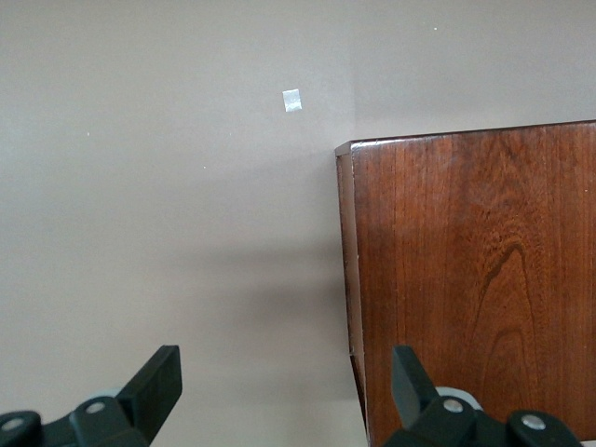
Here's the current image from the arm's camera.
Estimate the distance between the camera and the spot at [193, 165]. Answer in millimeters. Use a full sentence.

The distance between the lens and the spot at [193, 165] is 543 millimetres.

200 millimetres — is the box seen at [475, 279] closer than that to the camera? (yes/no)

No.

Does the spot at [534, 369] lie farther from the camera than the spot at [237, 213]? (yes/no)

No.

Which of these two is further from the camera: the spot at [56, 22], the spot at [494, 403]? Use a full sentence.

Of the spot at [56, 22] and the spot at [494, 403], the more remote from the camera is the spot at [56, 22].

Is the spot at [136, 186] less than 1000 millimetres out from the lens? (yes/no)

Yes.

